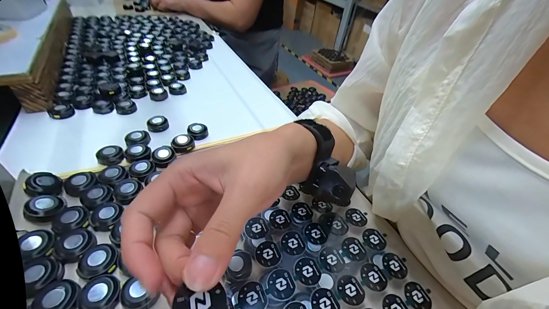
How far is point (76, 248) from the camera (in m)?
0.216
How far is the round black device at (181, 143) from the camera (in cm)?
33.4
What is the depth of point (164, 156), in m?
0.306
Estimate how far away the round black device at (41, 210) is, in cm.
23.5
